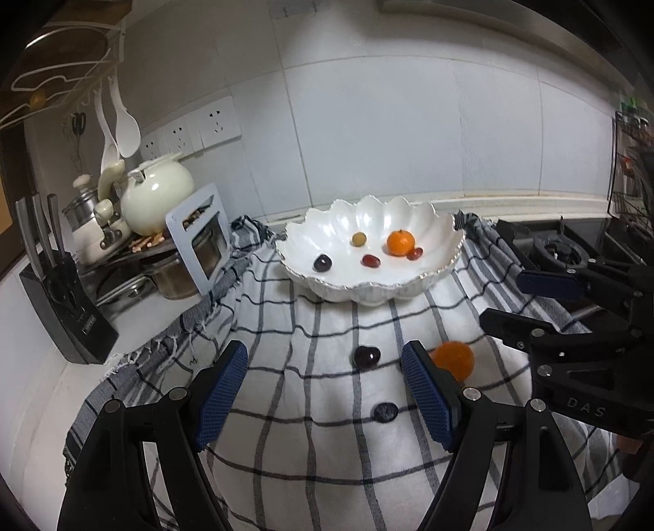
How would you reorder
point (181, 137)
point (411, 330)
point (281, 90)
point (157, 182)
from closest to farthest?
1. point (411, 330)
2. point (157, 182)
3. point (281, 90)
4. point (181, 137)

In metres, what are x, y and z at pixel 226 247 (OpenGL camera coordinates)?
(-0.205, 0.063, -0.499)

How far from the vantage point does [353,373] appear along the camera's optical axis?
255 mm

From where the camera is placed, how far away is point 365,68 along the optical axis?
0.340 metres

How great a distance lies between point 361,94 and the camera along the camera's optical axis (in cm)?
37.4

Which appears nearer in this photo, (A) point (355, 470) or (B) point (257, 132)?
(A) point (355, 470)

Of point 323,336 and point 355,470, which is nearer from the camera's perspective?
point 355,470

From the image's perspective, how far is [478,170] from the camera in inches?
17.53

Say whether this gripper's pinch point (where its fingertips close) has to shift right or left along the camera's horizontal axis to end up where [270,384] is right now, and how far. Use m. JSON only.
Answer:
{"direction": "left", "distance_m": 0.059}

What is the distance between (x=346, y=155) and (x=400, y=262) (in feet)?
0.777

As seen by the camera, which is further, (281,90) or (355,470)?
(281,90)

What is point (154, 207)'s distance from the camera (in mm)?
345

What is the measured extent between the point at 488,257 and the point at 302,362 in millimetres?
332

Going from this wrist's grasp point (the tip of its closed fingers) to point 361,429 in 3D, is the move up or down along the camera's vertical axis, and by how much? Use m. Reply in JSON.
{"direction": "down", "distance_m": 0.106}

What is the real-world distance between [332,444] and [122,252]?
1.569 feet

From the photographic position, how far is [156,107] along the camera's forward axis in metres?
0.359

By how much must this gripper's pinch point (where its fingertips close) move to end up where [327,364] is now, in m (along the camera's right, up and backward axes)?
(0.004, -0.063, -0.140)

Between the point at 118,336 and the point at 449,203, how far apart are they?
2.471 ft

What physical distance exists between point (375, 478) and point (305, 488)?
60 mm

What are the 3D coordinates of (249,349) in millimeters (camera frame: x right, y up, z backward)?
(-96, -93, -308)

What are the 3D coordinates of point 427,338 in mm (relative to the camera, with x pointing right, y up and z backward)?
(122, -71, -272)

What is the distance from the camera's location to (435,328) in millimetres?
278

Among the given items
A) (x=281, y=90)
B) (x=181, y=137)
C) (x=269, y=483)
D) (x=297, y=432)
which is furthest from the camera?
(x=181, y=137)

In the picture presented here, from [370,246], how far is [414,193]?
0.172 meters

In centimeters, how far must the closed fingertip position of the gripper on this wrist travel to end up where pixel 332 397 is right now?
13.7

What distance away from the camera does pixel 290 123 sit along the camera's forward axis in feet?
1.349

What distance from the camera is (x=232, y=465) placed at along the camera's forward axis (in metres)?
0.182
